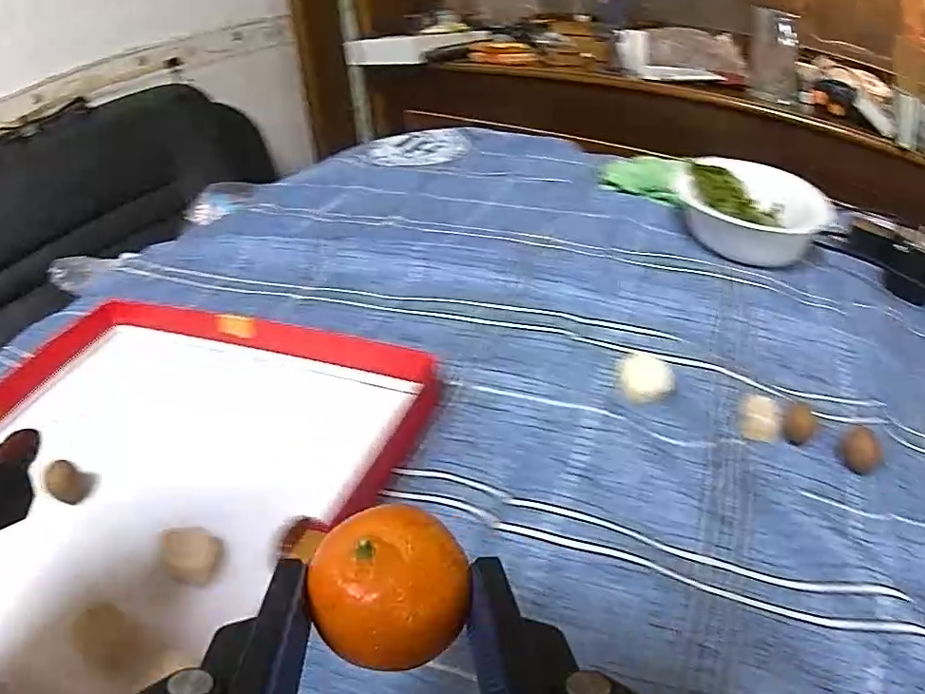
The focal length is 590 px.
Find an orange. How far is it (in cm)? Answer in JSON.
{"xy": [388, 582], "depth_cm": 10.2}
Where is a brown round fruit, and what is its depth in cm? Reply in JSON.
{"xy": [857, 449], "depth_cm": 21.2}
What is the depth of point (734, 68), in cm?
69.6
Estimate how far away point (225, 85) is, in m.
1.296
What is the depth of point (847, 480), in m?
0.214
